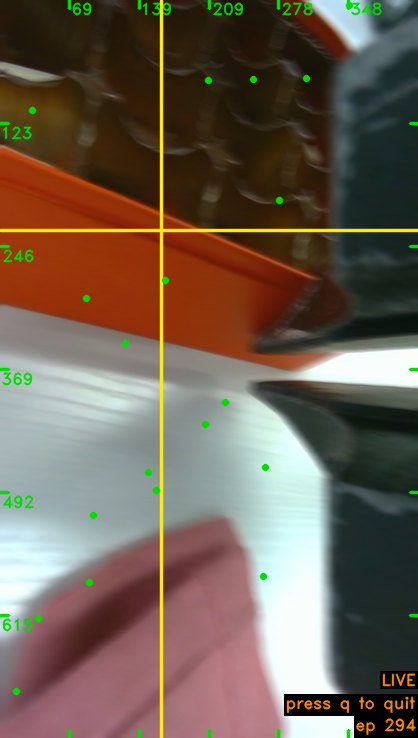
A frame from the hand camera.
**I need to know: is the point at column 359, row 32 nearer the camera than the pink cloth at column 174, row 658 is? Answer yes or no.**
no

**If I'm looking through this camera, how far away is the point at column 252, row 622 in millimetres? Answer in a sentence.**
The distance between the lens and the point at column 252, row 622 is 112 millimeters.

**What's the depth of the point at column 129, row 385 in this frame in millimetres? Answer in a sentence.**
Along the camera's viewing axis, the point at column 129, row 385 is 136 millimeters out.

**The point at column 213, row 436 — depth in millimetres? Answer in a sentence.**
Along the camera's viewing axis, the point at column 213, row 436 is 148 millimeters out.

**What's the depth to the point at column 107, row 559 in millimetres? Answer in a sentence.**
Along the camera's viewing axis, the point at column 107, row 559 is 113 millimeters out.

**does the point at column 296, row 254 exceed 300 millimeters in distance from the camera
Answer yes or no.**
no

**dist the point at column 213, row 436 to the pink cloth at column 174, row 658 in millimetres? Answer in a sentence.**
As the crow flies, the point at column 213, row 436 to the pink cloth at column 174, row 658 is 73 millimeters.

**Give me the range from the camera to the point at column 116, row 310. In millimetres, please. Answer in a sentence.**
In camera coordinates, the point at column 116, row 310 has a depth of 127 millimeters.

